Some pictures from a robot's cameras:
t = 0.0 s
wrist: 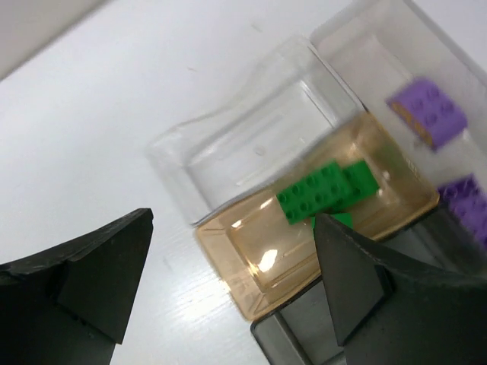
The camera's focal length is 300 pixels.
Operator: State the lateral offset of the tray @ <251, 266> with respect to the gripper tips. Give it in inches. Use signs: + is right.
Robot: 0.5
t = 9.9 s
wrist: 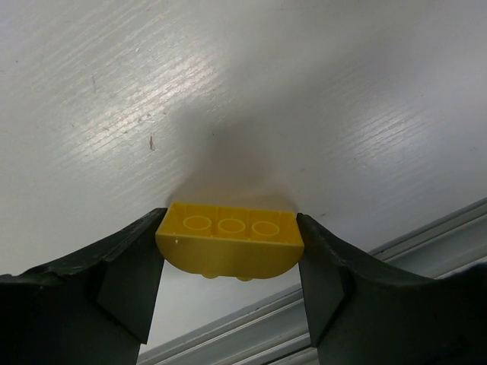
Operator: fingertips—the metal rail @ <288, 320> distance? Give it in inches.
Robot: 3.6
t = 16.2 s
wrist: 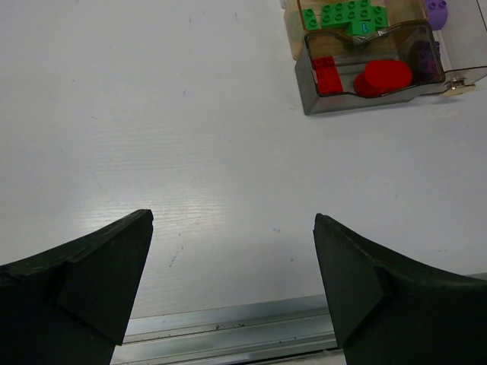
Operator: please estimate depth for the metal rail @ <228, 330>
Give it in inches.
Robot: 13.7
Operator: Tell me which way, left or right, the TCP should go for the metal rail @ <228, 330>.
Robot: left
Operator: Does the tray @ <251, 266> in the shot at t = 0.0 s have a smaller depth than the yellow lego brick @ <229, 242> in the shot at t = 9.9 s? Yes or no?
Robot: no
